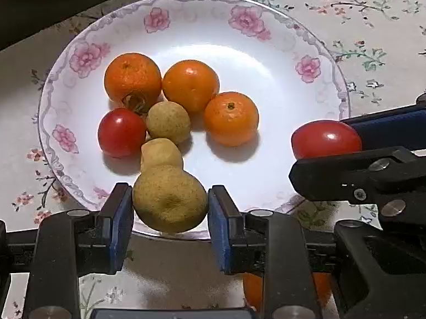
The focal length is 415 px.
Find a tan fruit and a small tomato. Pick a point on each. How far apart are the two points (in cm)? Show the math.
Tan fruit: pixel (170, 199), depth ≈ 14.5 cm
Small tomato: pixel (121, 133), depth ≈ 22.5 cm
Offset in the image plane ≈ 3.3 cm
Depth offset = 22.5 − 14.5 = 8.0 cm
Total distance = √(offset in the image plane² + depth offset²) = √(3.3² + 8.0²) = 8.7 cm
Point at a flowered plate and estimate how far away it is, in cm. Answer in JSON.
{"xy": [286, 52], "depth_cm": 27.0}
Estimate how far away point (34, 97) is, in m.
0.28
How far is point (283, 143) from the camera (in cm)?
24.0
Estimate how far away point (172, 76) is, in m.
0.24
